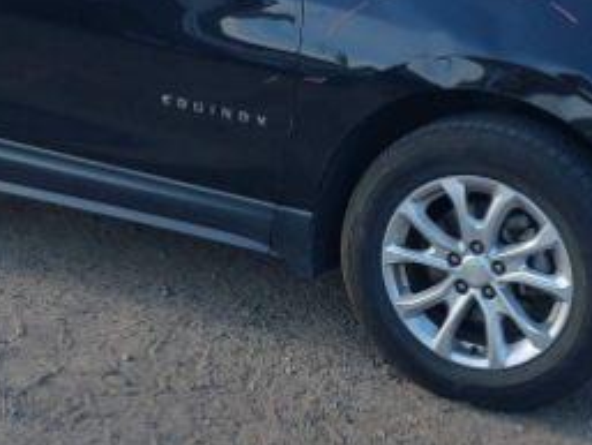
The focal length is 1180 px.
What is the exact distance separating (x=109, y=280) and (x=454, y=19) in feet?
5.30

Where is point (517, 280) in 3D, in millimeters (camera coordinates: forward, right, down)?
(3234, 600, 154)

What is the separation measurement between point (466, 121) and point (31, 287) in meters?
1.67

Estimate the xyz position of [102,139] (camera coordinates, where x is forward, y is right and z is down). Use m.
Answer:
(3.72, -0.61, -0.26)

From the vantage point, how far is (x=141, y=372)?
353cm

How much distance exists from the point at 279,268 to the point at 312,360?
695 mm

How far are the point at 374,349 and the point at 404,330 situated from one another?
0.31 m

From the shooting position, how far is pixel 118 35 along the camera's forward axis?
3570mm

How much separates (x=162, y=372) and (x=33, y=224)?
1.28m

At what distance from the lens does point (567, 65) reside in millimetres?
3034

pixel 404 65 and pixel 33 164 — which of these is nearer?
pixel 404 65

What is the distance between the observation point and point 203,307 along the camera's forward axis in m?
3.94

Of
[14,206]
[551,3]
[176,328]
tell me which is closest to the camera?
[551,3]

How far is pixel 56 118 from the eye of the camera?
149 inches

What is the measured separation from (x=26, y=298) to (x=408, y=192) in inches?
55.9

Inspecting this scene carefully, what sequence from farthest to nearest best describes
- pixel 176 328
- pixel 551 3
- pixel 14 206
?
pixel 14 206 > pixel 176 328 > pixel 551 3

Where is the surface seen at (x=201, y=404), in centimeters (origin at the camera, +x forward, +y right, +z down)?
(337, -26, 50)

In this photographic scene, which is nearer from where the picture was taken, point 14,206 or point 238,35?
point 238,35

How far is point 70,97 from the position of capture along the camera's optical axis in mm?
3728

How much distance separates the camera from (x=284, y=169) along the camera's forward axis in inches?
136

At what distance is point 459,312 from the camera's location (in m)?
3.33

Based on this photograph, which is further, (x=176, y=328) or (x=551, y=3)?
(x=176, y=328)

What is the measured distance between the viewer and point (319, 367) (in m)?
3.60
